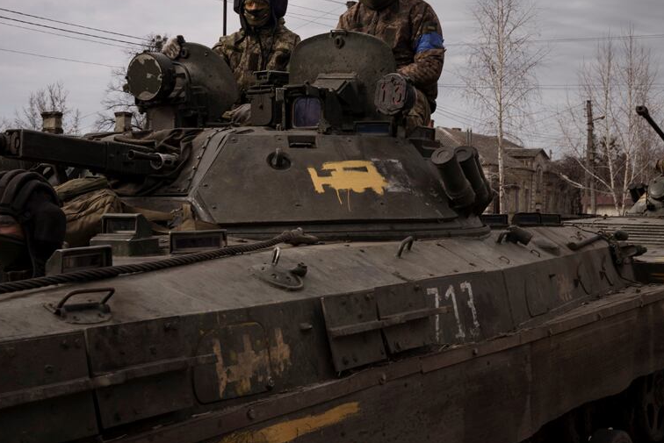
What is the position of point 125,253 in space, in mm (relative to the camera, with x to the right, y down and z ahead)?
(-913, 139, 4179)

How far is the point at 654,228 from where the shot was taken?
12846mm

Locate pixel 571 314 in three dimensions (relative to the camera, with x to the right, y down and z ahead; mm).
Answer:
(1592, 619, 6222)

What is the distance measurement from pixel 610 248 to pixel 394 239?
296 centimetres

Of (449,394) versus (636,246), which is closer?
(449,394)

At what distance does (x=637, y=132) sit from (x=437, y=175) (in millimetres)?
25384

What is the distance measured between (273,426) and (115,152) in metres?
2.45

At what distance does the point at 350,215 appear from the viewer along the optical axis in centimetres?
556

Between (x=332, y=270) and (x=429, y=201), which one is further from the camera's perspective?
(x=429, y=201)

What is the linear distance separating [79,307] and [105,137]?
3617mm

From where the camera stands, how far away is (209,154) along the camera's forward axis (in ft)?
19.2

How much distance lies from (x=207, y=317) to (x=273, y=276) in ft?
2.06

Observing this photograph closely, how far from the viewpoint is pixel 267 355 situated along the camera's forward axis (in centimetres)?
383

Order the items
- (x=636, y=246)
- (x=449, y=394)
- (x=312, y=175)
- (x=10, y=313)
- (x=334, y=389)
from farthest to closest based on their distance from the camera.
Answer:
(x=636, y=246) → (x=312, y=175) → (x=449, y=394) → (x=334, y=389) → (x=10, y=313)

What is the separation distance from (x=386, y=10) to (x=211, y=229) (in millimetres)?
3938

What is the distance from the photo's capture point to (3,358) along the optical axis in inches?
115

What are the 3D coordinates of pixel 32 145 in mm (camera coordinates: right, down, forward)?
(-1539, -393, 4862)

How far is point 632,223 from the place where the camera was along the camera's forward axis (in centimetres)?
1337

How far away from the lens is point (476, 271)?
5.37 meters

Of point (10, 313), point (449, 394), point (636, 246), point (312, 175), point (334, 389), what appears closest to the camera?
point (10, 313)

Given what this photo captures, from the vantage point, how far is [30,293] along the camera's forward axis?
3.39m

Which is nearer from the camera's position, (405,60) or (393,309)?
(393,309)

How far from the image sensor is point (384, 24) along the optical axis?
8.21 meters
